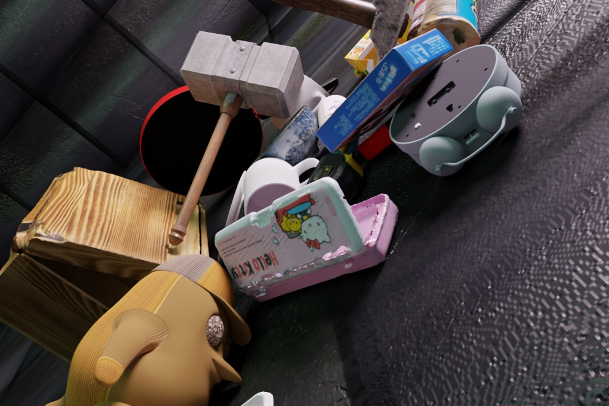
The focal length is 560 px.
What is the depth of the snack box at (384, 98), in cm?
61.3
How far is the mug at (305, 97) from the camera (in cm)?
88.5
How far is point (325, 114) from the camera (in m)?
0.701
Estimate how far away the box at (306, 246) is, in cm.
55.8
